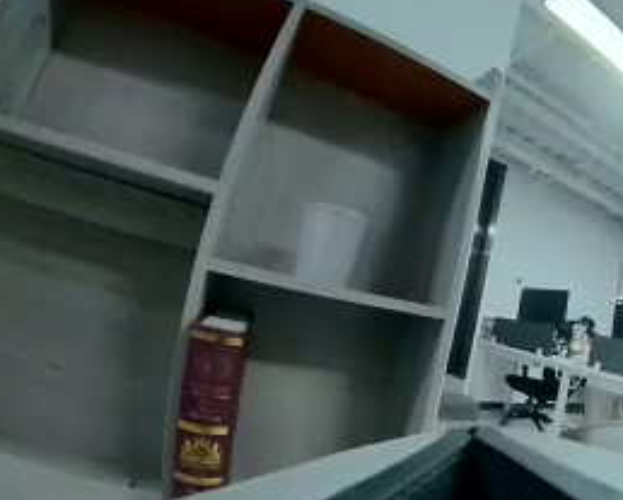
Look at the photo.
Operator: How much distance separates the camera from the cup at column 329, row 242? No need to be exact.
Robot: I'd say 37cm.
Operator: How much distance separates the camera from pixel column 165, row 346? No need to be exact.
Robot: I'd say 45cm.
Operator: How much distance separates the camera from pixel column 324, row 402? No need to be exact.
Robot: I'd say 48cm.
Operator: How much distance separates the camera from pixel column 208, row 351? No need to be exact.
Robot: I'd say 31cm.
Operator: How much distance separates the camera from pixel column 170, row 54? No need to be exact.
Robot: I'd say 47cm.
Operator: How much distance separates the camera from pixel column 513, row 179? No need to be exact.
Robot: I'd say 343cm.
